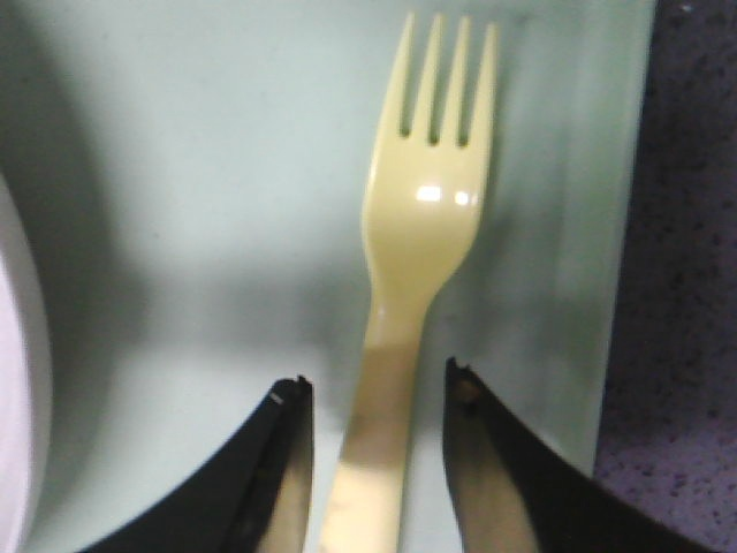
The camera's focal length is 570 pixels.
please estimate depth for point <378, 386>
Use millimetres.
approx. 135 millimetres
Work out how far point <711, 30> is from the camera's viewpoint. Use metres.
approx. 0.118 metres
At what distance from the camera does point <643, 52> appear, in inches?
approx. 4.6 inches
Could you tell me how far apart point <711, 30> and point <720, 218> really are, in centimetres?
approx. 4.0 centimetres
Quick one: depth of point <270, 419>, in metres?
approx. 0.094 metres
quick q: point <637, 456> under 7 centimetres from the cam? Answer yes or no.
no
